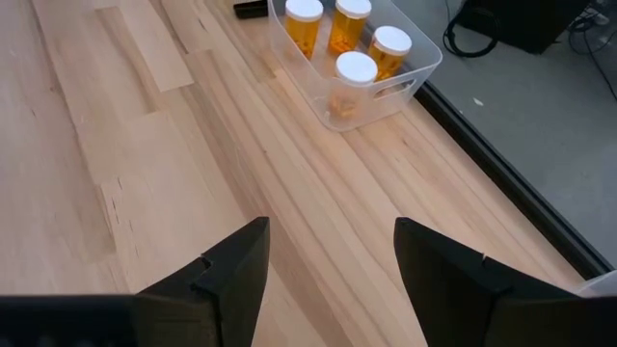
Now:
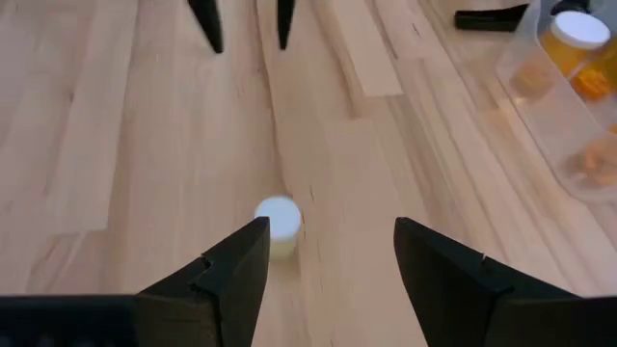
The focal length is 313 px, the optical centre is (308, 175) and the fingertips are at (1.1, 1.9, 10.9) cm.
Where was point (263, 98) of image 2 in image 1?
[61, 112]
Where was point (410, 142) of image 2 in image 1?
[203, 120]
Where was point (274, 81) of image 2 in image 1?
[69, 94]
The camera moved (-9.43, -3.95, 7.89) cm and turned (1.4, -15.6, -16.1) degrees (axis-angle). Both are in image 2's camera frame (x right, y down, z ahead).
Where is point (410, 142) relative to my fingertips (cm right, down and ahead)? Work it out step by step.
Same point in image 1: (203, 120)
Lens distortion: small
With the camera's turn undone = (203, 120) rotated by (-1.4, 15.6, 16.1) degrees = (308, 116)
Parallax in x = 308 − 410 = -102 px
Pixels from centre = 308 − 308 = 0 px
Depth = (focal length × move right − pixels from centre × move ahead) ÷ parallax = (313 × (-9.43) − 0 × 7.89) ÷ (-102) = (-2951.59 − 0) ÷ (-102) = -2951.59 ÷ (-102) = 28.9 cm
Right of the camera = (x − centre x) × depth ÷ focal length = (410 − 308) × 28.9 ÷ 313 = 9.4 cm
Down from the camera = (y − centre y) × depth ÷ focal length = (142 − 175) × 28.9 ÷ 313 = -3.0 cm
From the fingertips = (right, down, depth) − fingertips = (9.4, -3.0, 28.9) − (1.1, 1.9, 10.9) = (8.3, -4.9, 18.0) cm
Between the fingers? no
